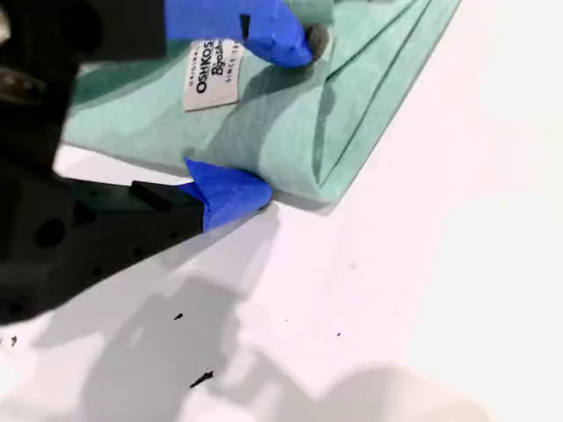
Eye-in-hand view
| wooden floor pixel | Not in the image. |
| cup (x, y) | Not in frame. |
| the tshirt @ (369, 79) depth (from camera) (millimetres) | 85 |
